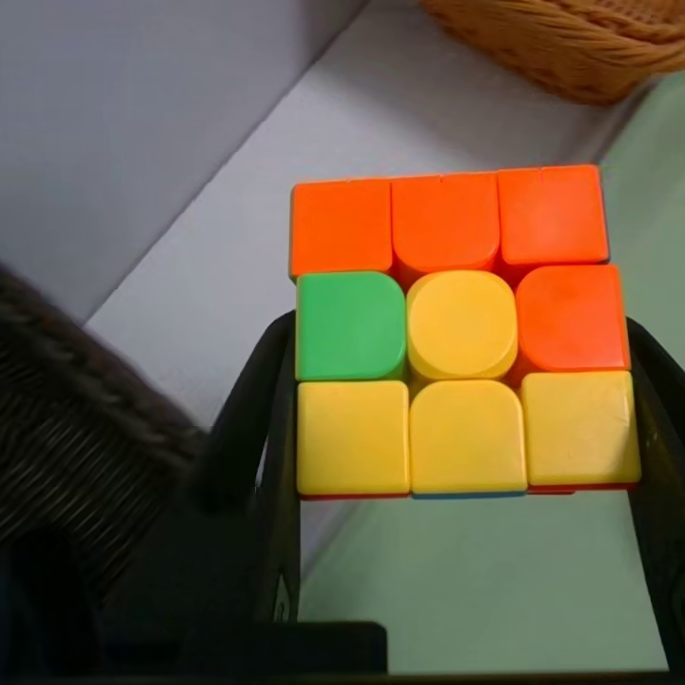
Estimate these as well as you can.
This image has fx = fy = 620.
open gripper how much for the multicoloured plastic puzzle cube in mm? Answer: 59 mm
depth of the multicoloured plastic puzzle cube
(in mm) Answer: 108 mm
